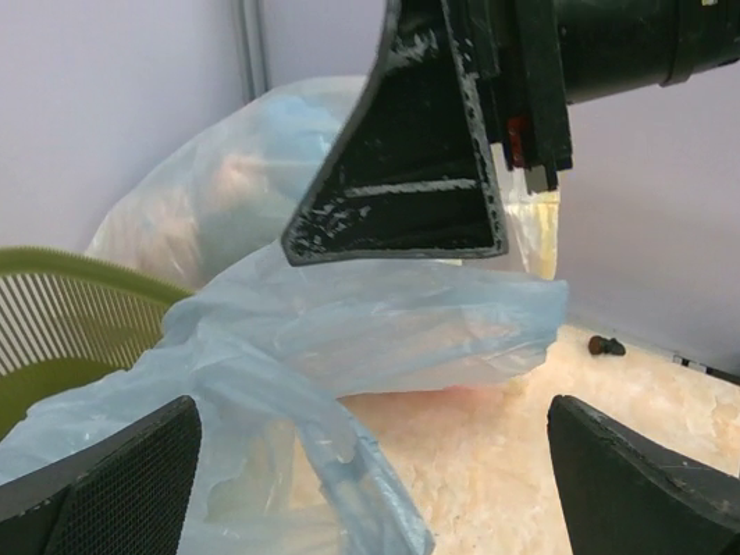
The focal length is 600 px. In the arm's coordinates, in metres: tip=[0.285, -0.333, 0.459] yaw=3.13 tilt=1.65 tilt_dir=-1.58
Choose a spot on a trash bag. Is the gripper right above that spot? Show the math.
Trash bag: pixel (292, 337)
Going straight down, the gripper lands at: (375, 483)
Gap right in the picture ≈ -0.032 m
Gap up in the picture ≈ 0.071 m
Picture right, in the arm's axes = (cos(yaw), sin(yaw)) = (cos(3.13), sin(3.13)) = (-1.000, 0.012)
Picture up, in the arm's axes = (-sin(yaw), cos(yaw)) = (-0.012, -1.000)
Move = gap right * picture right + gap up * picture up = -0.032 * (-1.000, 0.012) + 0.071 * (-0.012, -1.000) = (0.031, -0.071) m
Goal = tip + move = (0.285, -0.333) + (0.031, -0.071) = (0.316, -0.404) m
Distance to move = sqrt(0.031^2 + (-0.071)^2) = 0.077 m
Lined up (within 0.02 m)? 0.077 >= 0.02, so no
